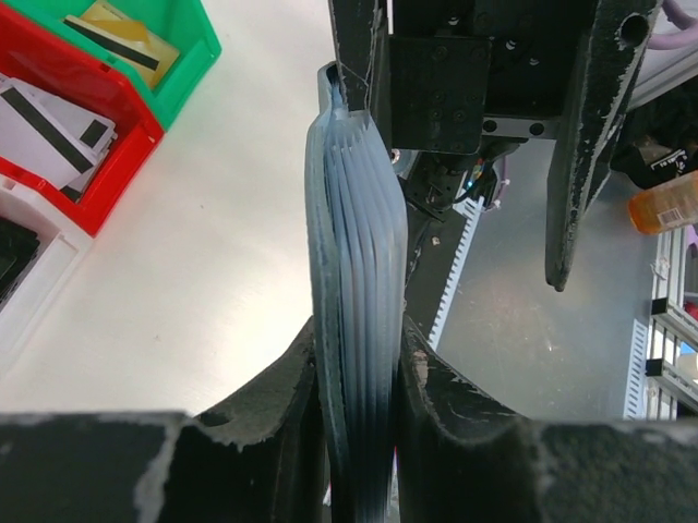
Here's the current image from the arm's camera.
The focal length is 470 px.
- nearer item, pixel 39,60 vs pixel 581,199: pixel 581,199
- pixel 514,203 camera depth: 26.9 inches
- depth order pixel 17,195 vs pixel 681,290 - farther: pixel 681,290
- Euclidean distance pixel 681,290 to pixel 368,158: 37.7 inches
- pixel 368,158 z-depth: 3.7 inches
- pixel 672,84 distance from viewpoint: 28.5 inches
- pixel 39,60 → pixel 17,195 length: 5.4 inches
